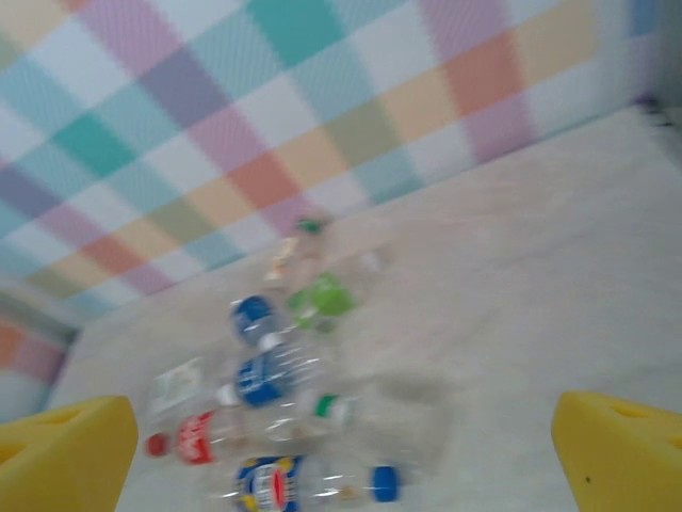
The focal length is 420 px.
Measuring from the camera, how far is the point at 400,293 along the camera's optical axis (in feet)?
1.837

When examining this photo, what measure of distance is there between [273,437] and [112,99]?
1.601 ft

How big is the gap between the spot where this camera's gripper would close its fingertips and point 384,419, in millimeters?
408

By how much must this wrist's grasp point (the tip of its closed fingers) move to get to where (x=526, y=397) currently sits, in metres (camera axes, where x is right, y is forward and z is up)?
(0.187, 0.319, -0.103)

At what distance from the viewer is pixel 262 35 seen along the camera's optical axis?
1.628 feet

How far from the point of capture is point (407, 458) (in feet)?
1.421

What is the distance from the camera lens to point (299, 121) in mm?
582

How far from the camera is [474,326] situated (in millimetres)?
482

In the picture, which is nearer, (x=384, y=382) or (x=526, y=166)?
(x=384, y=382)

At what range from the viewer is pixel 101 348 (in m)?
0.845

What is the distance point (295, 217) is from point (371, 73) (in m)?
0.273

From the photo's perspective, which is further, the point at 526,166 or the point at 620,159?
the point at 526,166

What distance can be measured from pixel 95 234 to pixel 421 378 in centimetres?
61.3

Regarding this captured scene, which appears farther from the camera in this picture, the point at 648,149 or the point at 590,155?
the point at 590,155

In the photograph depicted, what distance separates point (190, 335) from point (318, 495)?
1.268 ft

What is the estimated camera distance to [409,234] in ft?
2.013

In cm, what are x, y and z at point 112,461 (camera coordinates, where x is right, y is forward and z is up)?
(-4.6, 8.5, -4.2)

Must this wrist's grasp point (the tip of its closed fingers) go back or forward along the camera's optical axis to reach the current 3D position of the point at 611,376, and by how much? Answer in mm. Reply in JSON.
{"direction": "forward", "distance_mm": 294}

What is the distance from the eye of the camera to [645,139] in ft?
1.683

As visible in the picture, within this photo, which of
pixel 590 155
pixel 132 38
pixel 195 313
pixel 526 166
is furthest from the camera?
pixel 195 313

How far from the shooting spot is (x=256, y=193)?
26.66 inches

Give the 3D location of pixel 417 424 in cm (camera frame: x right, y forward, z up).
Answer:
(8.7, 44.8, -17.9)

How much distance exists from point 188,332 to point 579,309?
602 millimetres

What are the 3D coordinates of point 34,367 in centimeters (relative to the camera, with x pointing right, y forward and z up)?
(-64.6, 88.8, -23.6)

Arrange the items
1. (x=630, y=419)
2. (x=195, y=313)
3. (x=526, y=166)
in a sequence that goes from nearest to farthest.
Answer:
(x=630, y=419), (x=526, y=166), (x=195, y=313)

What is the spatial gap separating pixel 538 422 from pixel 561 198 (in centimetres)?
28.0

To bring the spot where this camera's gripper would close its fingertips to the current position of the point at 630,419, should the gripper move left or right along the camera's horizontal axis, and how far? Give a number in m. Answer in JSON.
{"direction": "right", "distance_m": 0.052}
